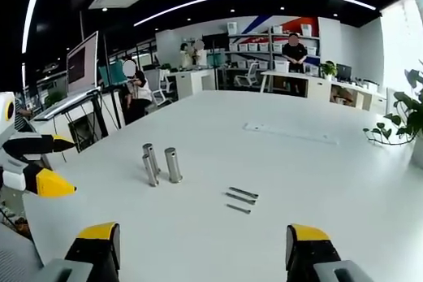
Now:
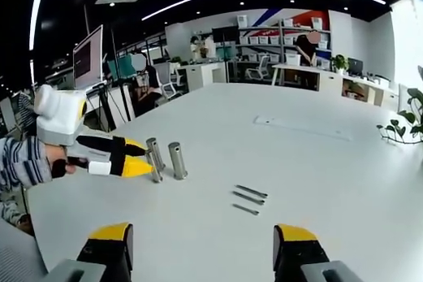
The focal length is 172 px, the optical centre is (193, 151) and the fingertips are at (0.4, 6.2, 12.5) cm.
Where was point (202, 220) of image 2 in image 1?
[198, 220]
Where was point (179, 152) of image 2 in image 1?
[174, 157]
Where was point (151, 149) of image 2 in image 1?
[147, 154]
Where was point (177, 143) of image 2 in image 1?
[173, 148]
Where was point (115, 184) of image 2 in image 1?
[112, 187]
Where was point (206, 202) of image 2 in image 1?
[201, 203]
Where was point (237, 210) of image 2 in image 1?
[230, 210]
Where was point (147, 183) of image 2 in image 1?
[144, 186]
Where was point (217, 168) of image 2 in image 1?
[210, 172]
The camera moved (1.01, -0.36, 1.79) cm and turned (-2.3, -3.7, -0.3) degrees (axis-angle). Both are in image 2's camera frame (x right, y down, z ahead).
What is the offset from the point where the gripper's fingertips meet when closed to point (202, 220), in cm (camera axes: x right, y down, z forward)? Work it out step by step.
In image 1: (198, 220)
Lens distortion: small
Corrected for the turn = (198, 220) rotated by (2.3, 3.7, 0.3) degrees = (209, 212)
Shift in y = 212 - 220 = -8 px, too small to triangulate
Estimated depth ~ 21.8 cm
Right of the camera ~ 1.2 cm
Down from the camera ~ 9.3 cm
Offset = (right, down, depth) - fingertips = (1.2, 9.3, 21.8) - (0.4, 6.2, 12.5) = (0.8, 3.1, 9.3) cm
Between the fingers? no
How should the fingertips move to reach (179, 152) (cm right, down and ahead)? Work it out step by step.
In image 1: (174, 157)
Lens distortion: small
Corrected for the turn = (174, 157) rotated by (2.3, 3.7, 0.3) degrees = (185, 150)
Shift in x = 185 - 179 = 6 px, too small to triangulate
Estimated depth ~ 27.5 cm
Right of the camera ~ -2.4 cm
Down from the camera ~ 0.2 cm
Offset = (right, down, depth) - fingertips = (-2.4, 0.2, 27.5) - (0.4, 6.2, 12.5) = (-2.8, -6.0, 15.0) cm
Between the fingers? no
